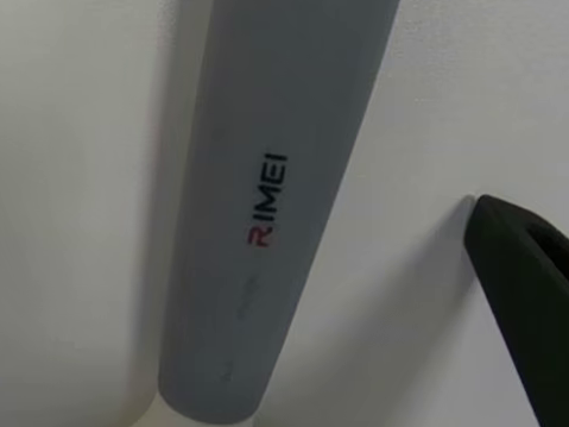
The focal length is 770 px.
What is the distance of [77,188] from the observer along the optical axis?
11.7 centimetres

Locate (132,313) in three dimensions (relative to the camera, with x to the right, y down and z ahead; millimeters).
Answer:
(-26, 17, 127)

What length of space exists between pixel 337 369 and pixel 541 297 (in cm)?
4.4

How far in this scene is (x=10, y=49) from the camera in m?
0.11

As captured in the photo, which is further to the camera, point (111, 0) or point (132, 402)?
point (132, 402)

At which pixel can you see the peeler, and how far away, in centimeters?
(272,176), 10.3 centimeters

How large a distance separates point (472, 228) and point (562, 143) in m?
0.02

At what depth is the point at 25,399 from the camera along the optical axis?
13.0 centimetres

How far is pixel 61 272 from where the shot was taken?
0.12m

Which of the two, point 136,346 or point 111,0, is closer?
point 111,0

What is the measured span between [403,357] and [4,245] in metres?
0.07

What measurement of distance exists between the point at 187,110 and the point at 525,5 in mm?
51

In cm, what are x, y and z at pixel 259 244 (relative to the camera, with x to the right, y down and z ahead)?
(-0.4, 0.4, 10.7)

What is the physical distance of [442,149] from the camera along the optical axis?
127 mm

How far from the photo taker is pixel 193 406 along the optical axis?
0.12 m

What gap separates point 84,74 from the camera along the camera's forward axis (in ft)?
0.36

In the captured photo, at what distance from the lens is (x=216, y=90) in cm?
10.1
